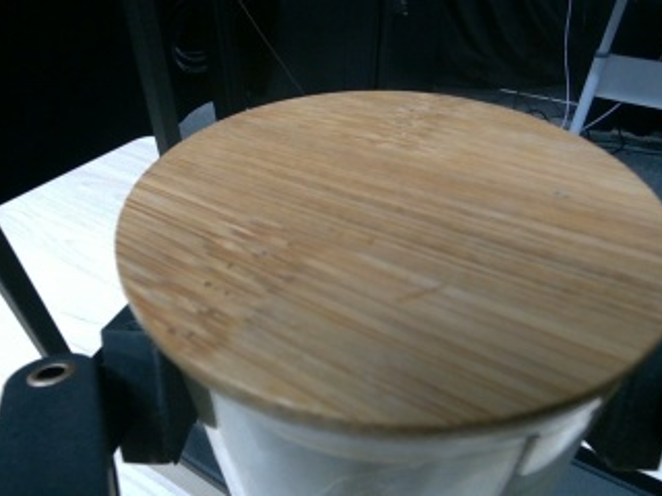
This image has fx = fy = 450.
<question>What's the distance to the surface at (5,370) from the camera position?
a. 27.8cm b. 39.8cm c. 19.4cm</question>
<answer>a</answer>
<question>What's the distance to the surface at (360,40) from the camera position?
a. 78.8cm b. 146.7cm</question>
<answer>b</answer>
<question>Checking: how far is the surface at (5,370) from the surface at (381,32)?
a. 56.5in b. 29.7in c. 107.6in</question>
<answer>a</answer>
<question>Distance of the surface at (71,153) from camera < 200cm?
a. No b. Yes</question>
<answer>b</answer>
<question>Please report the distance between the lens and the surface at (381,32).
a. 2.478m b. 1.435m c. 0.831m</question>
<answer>b</answer>
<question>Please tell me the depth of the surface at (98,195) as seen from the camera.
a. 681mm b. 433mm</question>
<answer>b</answer>
